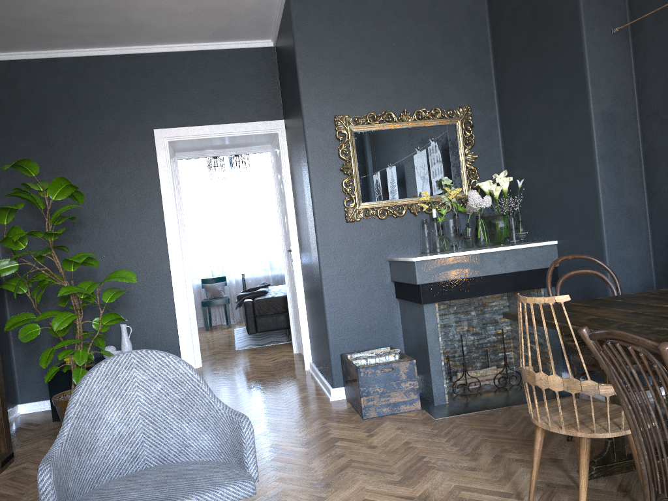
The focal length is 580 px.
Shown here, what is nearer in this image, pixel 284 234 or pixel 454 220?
pixel 454 220

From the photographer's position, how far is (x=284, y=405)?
164 inches

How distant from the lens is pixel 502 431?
314cm

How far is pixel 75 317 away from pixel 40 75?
7.72 ft

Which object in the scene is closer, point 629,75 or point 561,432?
point 561,432

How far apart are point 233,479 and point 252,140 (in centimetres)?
437

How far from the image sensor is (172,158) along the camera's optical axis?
593cm

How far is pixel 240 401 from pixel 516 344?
2125mm

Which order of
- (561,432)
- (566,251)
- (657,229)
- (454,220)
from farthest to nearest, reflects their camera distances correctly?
(454,220), (566,251), (657,229), (561,432)

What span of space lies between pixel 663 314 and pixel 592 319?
24 cm

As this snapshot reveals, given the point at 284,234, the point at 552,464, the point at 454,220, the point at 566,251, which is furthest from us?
the point at 284,234

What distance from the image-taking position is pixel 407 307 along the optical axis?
4.07 metres

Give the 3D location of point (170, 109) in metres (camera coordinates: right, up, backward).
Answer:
(-1.43, 1.32, -5.06)

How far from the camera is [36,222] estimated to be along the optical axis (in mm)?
4870

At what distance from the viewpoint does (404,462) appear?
9.38 ft

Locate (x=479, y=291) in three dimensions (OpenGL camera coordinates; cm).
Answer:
(94, -20, -375)

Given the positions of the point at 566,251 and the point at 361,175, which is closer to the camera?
the point at 566,251

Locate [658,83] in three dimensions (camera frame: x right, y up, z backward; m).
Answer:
(1.79, 0.97, -3.19)

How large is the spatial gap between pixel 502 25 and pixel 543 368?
2.46 metres

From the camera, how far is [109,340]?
4.98 m

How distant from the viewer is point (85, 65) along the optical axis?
16.2ft

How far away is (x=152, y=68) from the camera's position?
5033 millimetres

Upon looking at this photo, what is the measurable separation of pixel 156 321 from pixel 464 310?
263 cm
